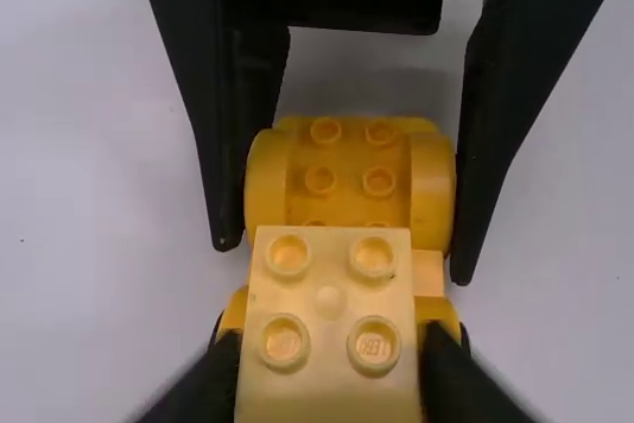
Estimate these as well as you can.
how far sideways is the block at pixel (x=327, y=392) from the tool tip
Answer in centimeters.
Left: 0.1 cm.
